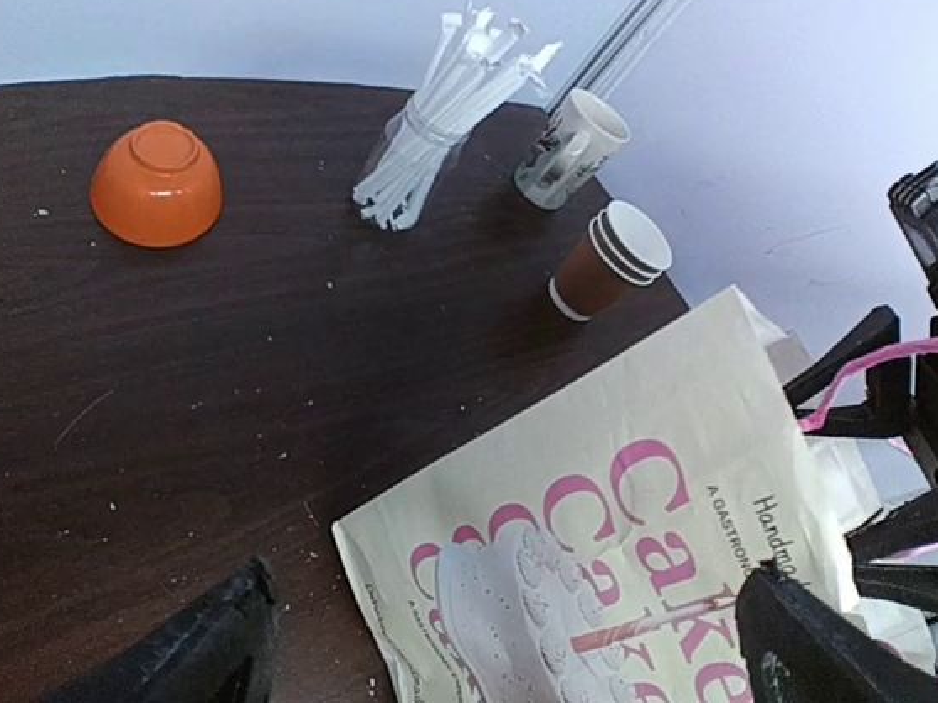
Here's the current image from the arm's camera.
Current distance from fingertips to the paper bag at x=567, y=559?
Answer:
The fingertips are 13.9 cm from the paper bag at x=567, y=559.
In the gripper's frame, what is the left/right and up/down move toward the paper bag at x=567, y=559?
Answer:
To center the paper bag at x=567, y=559 on the tool axis, the gripper moves 2.4 cm to the right and 9.8 cm down.
